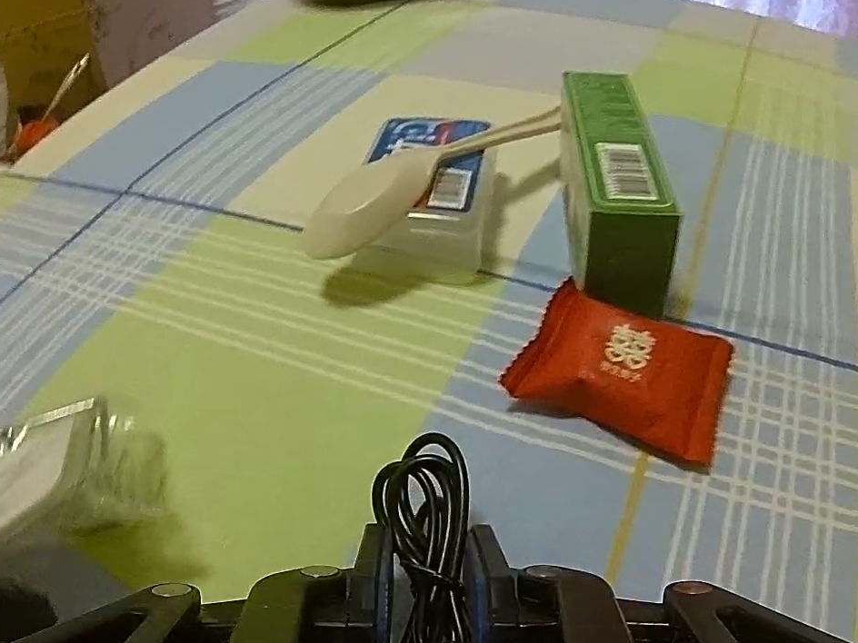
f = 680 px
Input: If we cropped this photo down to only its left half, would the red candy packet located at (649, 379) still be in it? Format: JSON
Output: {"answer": "no"}
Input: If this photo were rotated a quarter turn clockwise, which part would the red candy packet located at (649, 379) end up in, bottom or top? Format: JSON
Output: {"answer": "bottom"}
